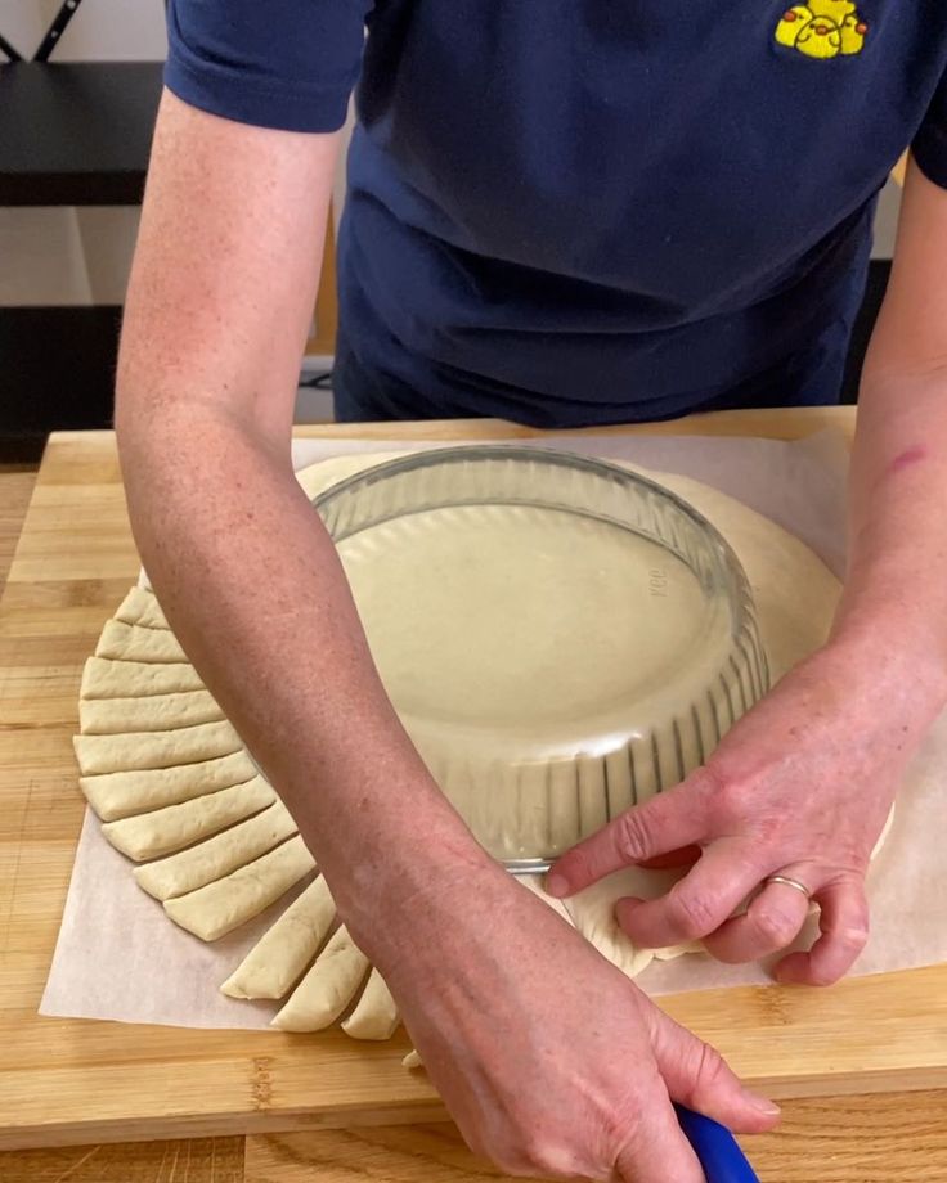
width of the cut dough strip at (x=164, y=785)? In centimeters, please. Format: JSON
Answer: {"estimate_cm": 1.8}
How wide is the raw dough at (x=294, y=862) from the gripper's point of view? In centimeters, please. Format: JSON
Answer: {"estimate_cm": 35.2}
To pick up the glass pie dish at (x=546, y=632), how wide is it across? In centimeters, please. Format: JSON
Answer: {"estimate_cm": 22.7}
Sanity check: how long is the cut dough strip at (x=164, y=785) really? In centimeters, please. Format: JSON
Answer: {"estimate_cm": 8.4}
